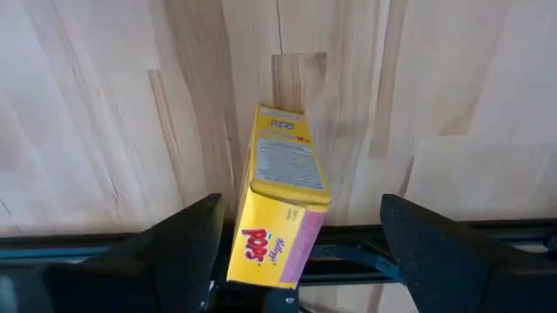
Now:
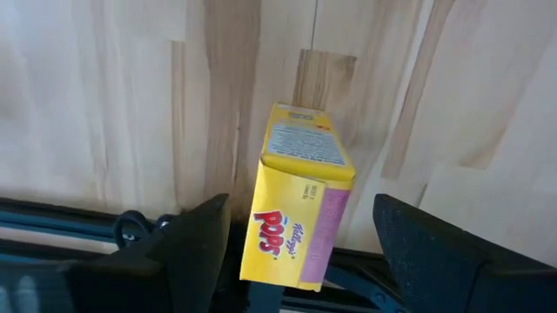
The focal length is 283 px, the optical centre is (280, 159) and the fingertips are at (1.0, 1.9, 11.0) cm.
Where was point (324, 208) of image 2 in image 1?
[303, 227]
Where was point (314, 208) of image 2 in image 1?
[295, 227]
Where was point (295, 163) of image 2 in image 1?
[280, 190]
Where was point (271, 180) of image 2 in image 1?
[258, 204]
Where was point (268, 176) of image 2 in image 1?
[256, 201]
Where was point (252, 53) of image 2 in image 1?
[226, 66]
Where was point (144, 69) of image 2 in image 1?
[128, 100]
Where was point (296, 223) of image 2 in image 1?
[279, 237]
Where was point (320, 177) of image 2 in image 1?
[301, 202]
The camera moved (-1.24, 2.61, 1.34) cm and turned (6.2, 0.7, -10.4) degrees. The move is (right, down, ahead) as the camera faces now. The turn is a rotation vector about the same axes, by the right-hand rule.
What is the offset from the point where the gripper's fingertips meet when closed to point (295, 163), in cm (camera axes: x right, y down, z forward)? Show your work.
In image 1: (280, 190)
Lens distortion: small
Without the rotation = (280, 190) rotated by (-6.2, -0.7, 10.4) degrees = (268, 220)
Shift in y = 220 - 163 = 57 px
Pixels from centre = 220 - 159 = 61 px
Depth = (focal length × move down - pixels from centre × move ahead) / shift = (283 × 2.61 - 61 × 1.34) / 57 = (738.63 - 81.74) / 57 = 656.89 / 57 = 11.5 cm
Right of the camera = (x - centre x) × depth / focal length = (295 - 280) × 11.5 / 283 = 0.6 cm
Down from the camera = (y - centre y) × depth / focal length = (163 - 159) × 11.5 / 283 = 0.2 cm
Offset = (right, down, depth) - fingertips = (0.6, 0.2, 11.5) - (1.0, 1.9, 11.0) = (-0.4, -1.7, 0.5) cm
Between the fingers? maybe
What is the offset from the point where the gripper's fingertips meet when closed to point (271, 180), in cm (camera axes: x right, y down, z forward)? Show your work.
In image 1: (258, 204)
Lens distortion: small
Without the rotation = (258, 204) rotated by (-6.2, -0.7, 10.4) degrees = (243, 231)
Shift in y = 231 - 180 = 51 px
Pixels from centre = 231 - 159 = 72 px
Depth = (focal length × move down - pixels from centre × move ahead) / shift = (283 × 2.61 - 72 × 1.34) / 51 = (738.63 - 96.48) / 51 = 642.15 / 51 = 12.6 cm
Right of the camera = (x - centre x) × depth / focal length = (271 - 280) × 12.6 / 283 = -0.4 cm
Down from the camera = (y - centre y) × depth / focal length = (180 - 159) × 12.6 / 283 = 0.9 cm
Offset = (right, down, depth) - fingertips = (-0.4, 0.9, 12.6) - (1.0, 1.9, 11.0) = (-1.4, -1.0, 1.6) cm
Between the fingers? no
